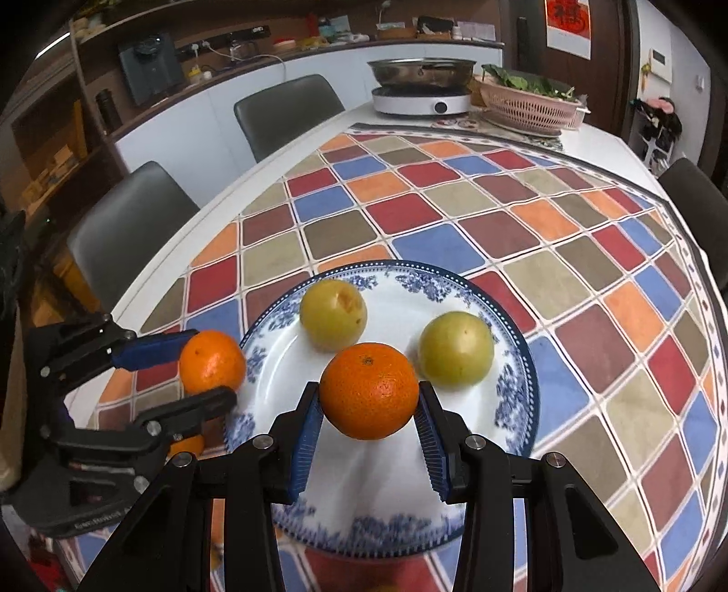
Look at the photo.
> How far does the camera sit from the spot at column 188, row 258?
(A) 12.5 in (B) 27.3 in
(A)
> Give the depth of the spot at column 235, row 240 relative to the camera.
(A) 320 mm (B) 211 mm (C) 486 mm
(A)
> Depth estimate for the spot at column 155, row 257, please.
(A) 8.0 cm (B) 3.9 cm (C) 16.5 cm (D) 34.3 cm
(D)
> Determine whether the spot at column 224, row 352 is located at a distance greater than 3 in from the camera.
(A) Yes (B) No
(A)
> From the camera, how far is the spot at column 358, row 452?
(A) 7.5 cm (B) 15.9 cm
(B)
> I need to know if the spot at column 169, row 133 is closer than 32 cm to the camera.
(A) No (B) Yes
(A)
